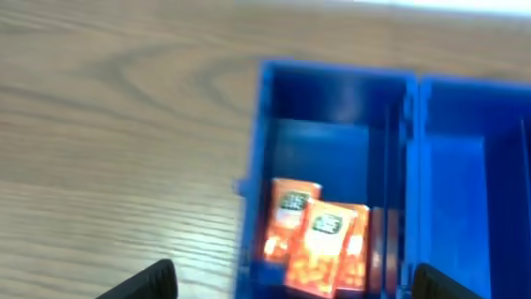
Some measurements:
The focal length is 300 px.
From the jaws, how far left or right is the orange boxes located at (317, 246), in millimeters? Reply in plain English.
Seen from the wrist camera, the orange boxes located at (317, 246) are offset from the fingertips by 15 mm right.

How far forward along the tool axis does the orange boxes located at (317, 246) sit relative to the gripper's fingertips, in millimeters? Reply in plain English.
Depth-wise, along the approach, the orange boxes located at (317, 246) lie in front of the fingers by 96 mm.

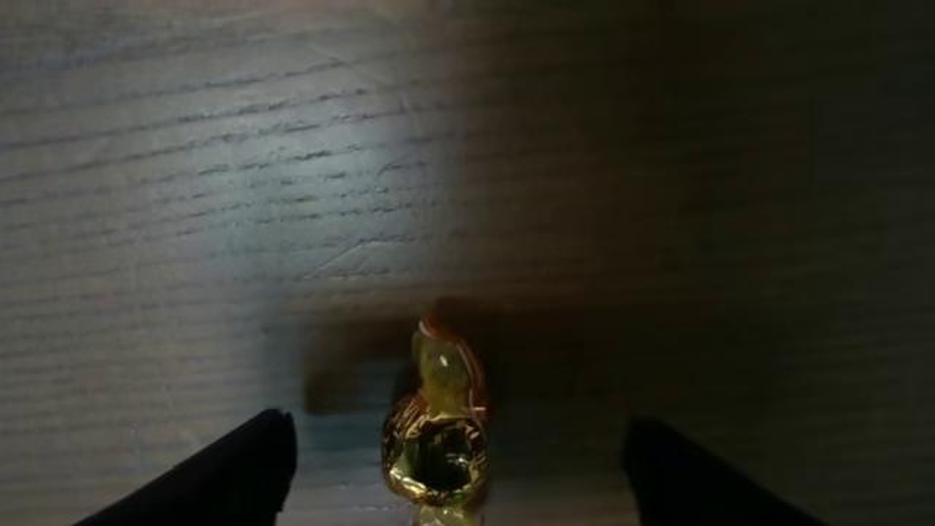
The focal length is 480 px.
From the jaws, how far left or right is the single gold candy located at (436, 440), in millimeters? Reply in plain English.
Seen from the wrist camera, the single gold candy located at (436, 440) is offset from the fingertips by 6 mm left.

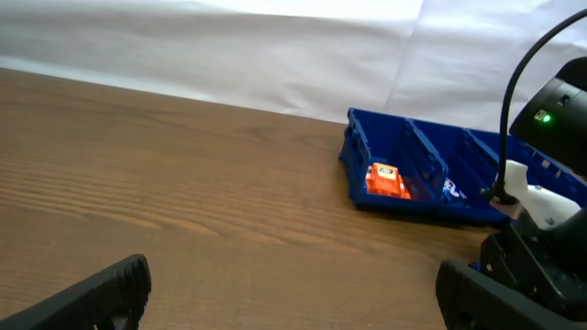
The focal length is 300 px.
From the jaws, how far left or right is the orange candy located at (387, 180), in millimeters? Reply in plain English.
Seen from the wrist camera, the orange candy located at (387, 180) is offset from the fingertips by 117 mm right.

